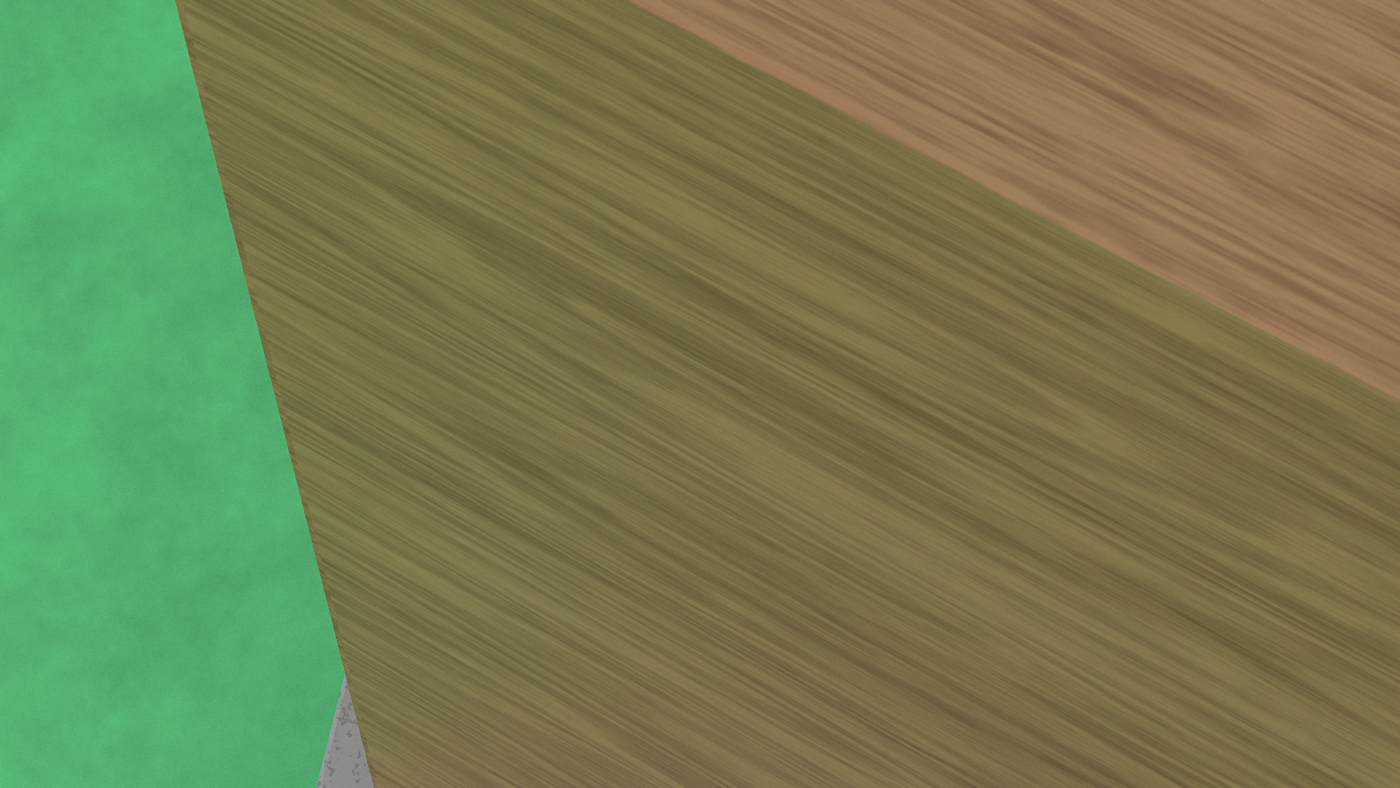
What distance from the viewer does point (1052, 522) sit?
658 mm

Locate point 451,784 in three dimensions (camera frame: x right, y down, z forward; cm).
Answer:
(-8.0, 12.6, 105.6)

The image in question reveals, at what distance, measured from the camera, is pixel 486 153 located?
2.188ft

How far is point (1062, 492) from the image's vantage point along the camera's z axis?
0.645 meters

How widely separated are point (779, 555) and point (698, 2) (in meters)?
0.199

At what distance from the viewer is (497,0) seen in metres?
0.612

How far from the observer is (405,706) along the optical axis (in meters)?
1.014

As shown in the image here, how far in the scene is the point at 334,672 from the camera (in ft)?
6.140

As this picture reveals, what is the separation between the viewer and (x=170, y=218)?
6.590 ft

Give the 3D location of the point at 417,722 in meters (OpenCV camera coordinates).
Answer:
(-0.088, 0.102, 1.021)

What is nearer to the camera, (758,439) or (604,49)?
(604,49)

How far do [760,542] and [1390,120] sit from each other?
0.732 feet

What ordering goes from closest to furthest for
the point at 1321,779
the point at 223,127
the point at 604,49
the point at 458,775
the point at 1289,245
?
the point at 1289,245, the point at 604,49, the point at 1321,779, the point at 223,127, the point at 458,775

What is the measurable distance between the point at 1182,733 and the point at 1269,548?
100mm

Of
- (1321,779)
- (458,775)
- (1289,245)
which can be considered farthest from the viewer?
(458,775)

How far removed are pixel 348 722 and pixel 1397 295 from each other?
67.2cm

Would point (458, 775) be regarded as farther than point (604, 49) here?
Yes

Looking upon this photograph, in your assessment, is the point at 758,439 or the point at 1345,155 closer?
the point at 1345,155

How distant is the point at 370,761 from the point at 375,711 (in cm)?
6.9

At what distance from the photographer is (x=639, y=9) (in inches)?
23.02

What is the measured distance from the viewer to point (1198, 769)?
2.349 ft

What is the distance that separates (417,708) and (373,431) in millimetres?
196

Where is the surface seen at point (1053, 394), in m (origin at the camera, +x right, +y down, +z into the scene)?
(0.066, 0.000, 0.614)
